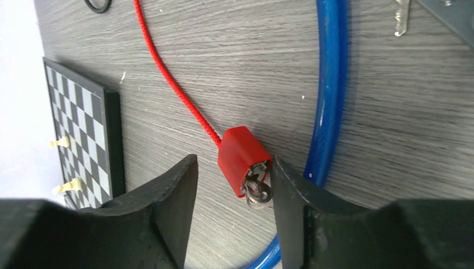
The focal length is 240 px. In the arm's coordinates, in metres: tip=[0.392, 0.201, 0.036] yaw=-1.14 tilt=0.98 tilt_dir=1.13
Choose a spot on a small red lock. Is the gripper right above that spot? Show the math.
Small red lock: pixel (241, 157)
Where the gripper would land: (233, 162)
Error right in the image ≈ 0.011 m
Error up in the image ≈ 0.006 m
Image right, in the arm's axes = (cos(yaw), sin(yaw)) = (cos(-1.14), sin(-1.14)) = (0.418, -0.909)
Image up, in the arm's axes = (-sin(yaw), cos(yaw)) = (0.909, 0.418)
Move = error right · image right + error up · image up = 0.011 · (0.418, -0.909) + 0.006 · (0.909, 0.418) = (0.010, -0.007) m
New position = tip + move = (0.392, 0.201) + (0.010, -0.007) = (0.402, 0.194) m
Distance to move = √(0.010² + (-0.007)²) = 0.012 m
Lined up (within 0.02 m)? 0.012 < 0.02, so yes
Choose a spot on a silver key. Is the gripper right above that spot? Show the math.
Silver key: pixel (259, 192)
Where the gripper would land: (233, 162)
Error right in the image ≈ 0.020 m
Error up in the image ≈ -0.014 m
Image right, in the arm's axes = (cos(yaw), sin(yaw)) = (cos(-1.14), sin(-1.14)) = (0.418, -0.909)
Image up, in the arm's axes = (-sin(yaw), cos(yaw)) = (0.909, 0.418)
Move = error right · image right + error up · image up = 0.020 · (0.418, -0.909) + (-0.014) · (0.909, 0.418) = (-0.004, -0.024) m
New position = tip + move = (0.392, 0.201) + (-0.004, -0.024) = (0.388, 0.177) m
Distance to move = √((-0.004)² + (-0.024)²) = 0.024 m
Lined up (within 0.02 m)? 0.024 ≥ 0.02, so no
